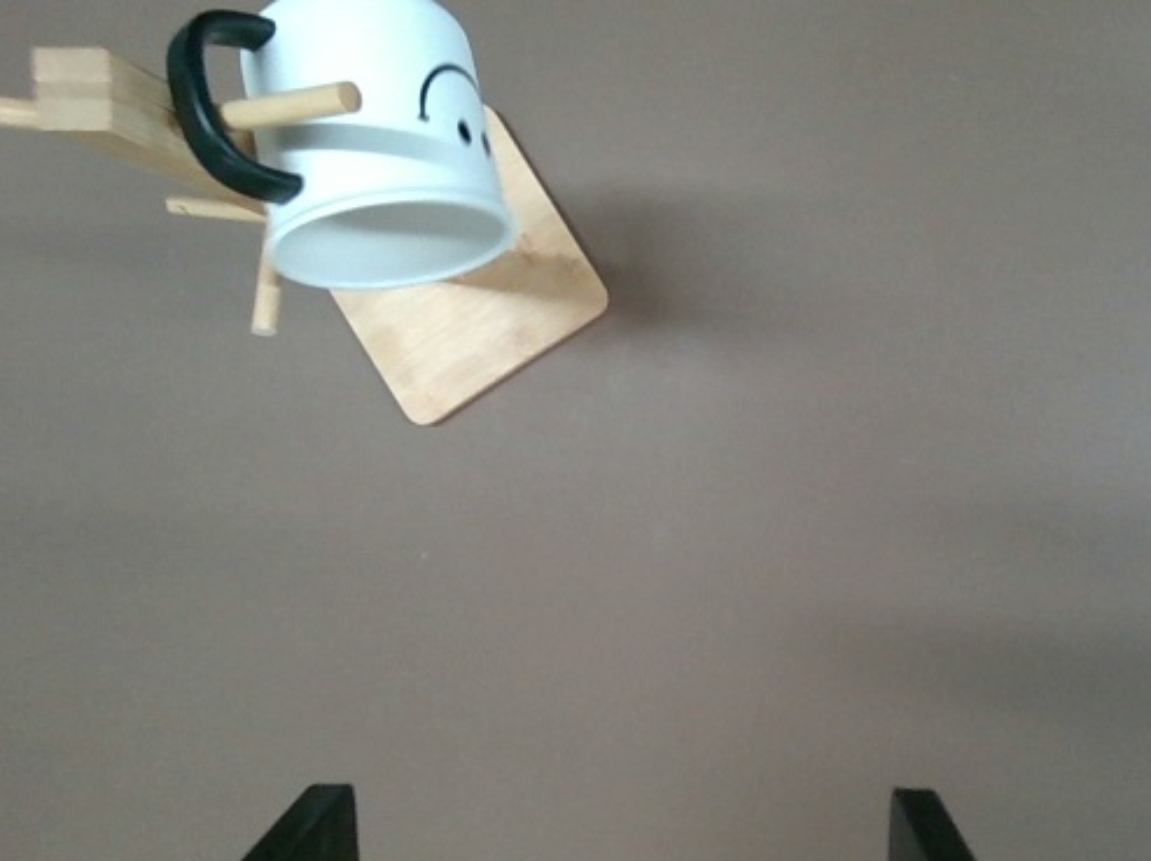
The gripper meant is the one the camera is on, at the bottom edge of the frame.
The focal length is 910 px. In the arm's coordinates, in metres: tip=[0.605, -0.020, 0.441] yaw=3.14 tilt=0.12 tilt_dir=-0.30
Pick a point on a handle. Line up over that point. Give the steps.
Handle: pixel (213, 29)
Spot straight below the gripper: (740, 550)
Offset right in the image ≈ -0.141 m
Offset up in the image ≈ 0.203 m
Image right, in the arm's axes = (cos(yaw), sin(yaw)) = (cos(3.14), sin(3.14)) = (-1.000, 0.002)
Image up, in the arm's axes = (-sin(yaw), cos(yaw)) = (-0.002, -1.000)
Move = offset right × image right + offset up × image up = -0.141 × (-1.000, 0.002) + 0.203 × (-0.002, -1.000) = (0.141, -0.203) m
Goal = tip + move = (0.605, -0.020) + (0.141, -0.203) = (0.746, -0.223) m
Distance to move = √(0.141² + (-0.203)²) = 0.247 m
Lined up before moving (within 0.02 m)? 0.247 ≥ 0.02, so no
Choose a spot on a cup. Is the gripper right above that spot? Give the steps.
Cup: pixel (379, 192)
Spot straight below the gripper: (740, 550)
Offset right in the image ≈ -0.106 m
Offset up in the image ≈ 0.161 m
Image right, in the arm's axes = (cos(yaw), sin(yaw)) = (cos(3.14), sin(3.14)) = (-1.000, 0.002)
Image up, in the arm's axes = (-sin(yaw), cos(yaw)) = (-0.002, -1.000)
Move = offset right × image right + offset up × image up = -0.106 × (-1.000, 0.002) + 0.161 × (-0.002, -1.000) = (0.106, -0.161) m
Goal = tip + move = (0.605, -0.020) + (0.106, -0.161) = (0.711, -0.181) m
Distance to move = √(0.106² + (-0.161)²) = 0.193 m
Lined up (within 0.02 m)? 0.193 ≥ 0.02, so no
